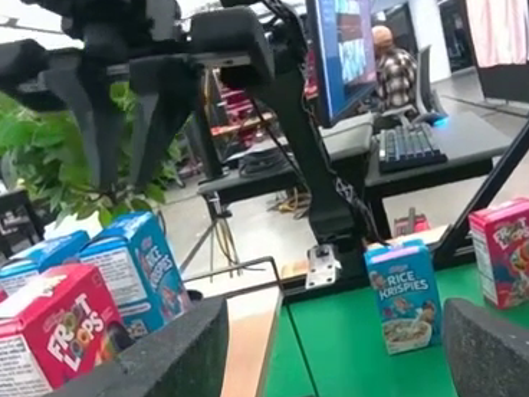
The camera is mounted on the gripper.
If the blue cereal box near <400, 269> is the target, which direction of camera turn would correct the aim, right or left?
right

Tapping the blue cereal box near <400, 269> on its right edge sends it which way, toward the centre or away from the centre of the image?
toward the centre

